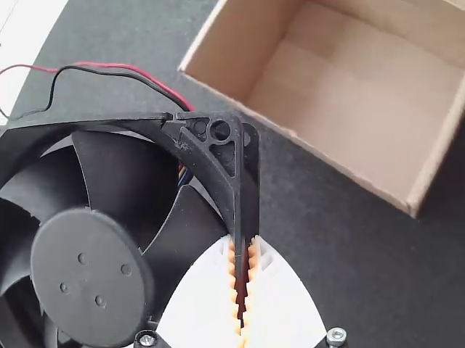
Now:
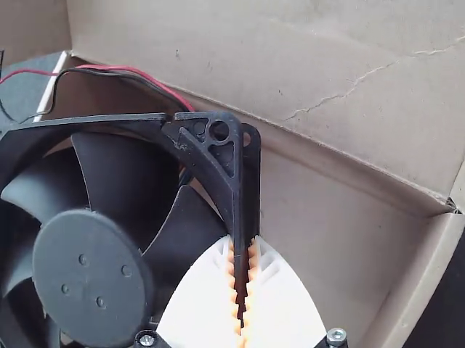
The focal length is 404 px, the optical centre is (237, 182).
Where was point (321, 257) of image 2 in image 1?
[412, 98]
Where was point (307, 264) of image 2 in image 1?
[404, 102]
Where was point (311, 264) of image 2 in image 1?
[406, 102]
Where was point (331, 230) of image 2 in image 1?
[418, 82]
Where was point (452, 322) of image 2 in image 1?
out of view
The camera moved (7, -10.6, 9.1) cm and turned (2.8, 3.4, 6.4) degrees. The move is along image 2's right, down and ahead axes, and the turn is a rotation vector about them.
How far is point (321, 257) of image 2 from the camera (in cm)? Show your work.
Same point in image 1: (412, 98)
Lens distortion: too large to triangulate
Depth ~ 20.2 cm
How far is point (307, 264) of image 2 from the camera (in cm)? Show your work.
Same point in image 1: (404, 102)
Lens distortion: too large to triangulate
Depth ~ 20.5 cm
